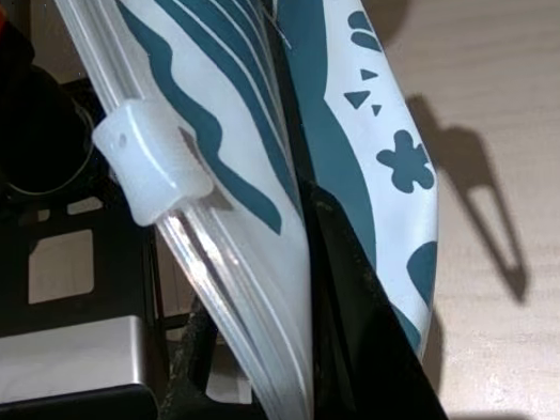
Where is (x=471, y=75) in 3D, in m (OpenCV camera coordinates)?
(0.095, -0.068, 0.357)

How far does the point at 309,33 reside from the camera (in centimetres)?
13.7

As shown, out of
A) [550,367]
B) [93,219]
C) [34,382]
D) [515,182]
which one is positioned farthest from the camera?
[93,219]

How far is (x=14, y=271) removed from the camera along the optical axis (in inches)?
22.29

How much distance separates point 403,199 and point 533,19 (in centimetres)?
26.5

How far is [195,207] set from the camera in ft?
0.225

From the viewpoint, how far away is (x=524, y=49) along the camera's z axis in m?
0.354

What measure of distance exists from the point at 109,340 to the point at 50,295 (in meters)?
0.075

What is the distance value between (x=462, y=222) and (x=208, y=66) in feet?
0.879

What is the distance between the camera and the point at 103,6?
7.5 centimetres

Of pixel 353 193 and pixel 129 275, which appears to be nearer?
pixel 353 193

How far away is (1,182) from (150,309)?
174 mm

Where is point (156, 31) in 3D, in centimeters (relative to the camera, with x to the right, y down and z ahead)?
(-1.4, -2.0, 7.8)

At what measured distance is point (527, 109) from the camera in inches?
13.45

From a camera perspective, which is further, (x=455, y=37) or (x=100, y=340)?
(x=100, y=340)

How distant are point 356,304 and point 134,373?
44.4cm

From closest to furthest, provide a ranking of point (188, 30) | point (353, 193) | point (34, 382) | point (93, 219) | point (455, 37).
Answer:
point (188, 30) → point (353, 193) → point (455, 37) → point (34, 382) → point (93, 219)

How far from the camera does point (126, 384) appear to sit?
0.495 metres

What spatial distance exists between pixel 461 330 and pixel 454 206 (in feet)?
0.194

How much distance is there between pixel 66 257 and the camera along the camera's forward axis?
0.567m

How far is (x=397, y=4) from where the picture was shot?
1.264 feet

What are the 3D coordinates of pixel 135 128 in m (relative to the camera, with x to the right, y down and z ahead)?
(-0.015, -0.008, 0.068)

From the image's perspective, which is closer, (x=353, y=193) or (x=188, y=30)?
(x=188, y=30)
